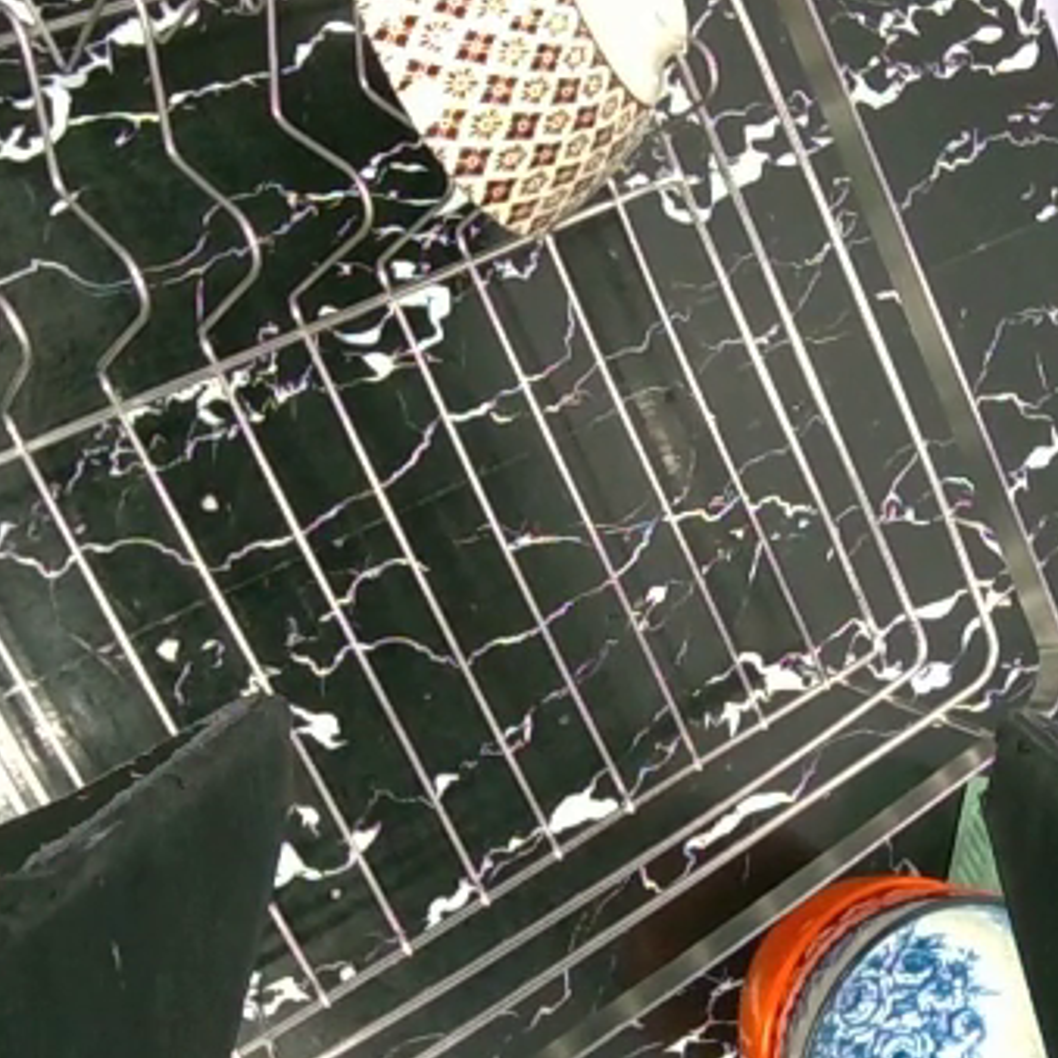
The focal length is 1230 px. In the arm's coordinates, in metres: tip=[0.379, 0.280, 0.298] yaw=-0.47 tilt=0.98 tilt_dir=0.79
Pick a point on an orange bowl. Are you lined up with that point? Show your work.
Orange bowl: pixel (834, 909)
Going straight down, the gripper lands at: (286, 673)
Gap right in the picture ≈ 0.183 m
Gap up in the picture ≈ -0.086 m
Picture right, in the arm's axes = (cos(yaw), sin(yaw)) = (cos(-0.47), sin(-0.47)) = (0.892, -0.453)
Picture up, in the arm's axes = (-sin(yaw), cos(yaw)) = (0.453, 0.892)
Move = gap right * picture right + gap up * picture up = 0.183 * (0.892, -0.453) + (-0.086) * (0.453, 0.892) = (0.124, -0.160) m
New position = tip + move = (0.379, 0.280) + (0.124, -0.160) = (0.503, 0.120) m
Distance to move = sqrt(0.124^2 + (-0.160)^2) = 0.202 m
Lined up (within 0.02 m)? 0.202 >= 0.02, so no
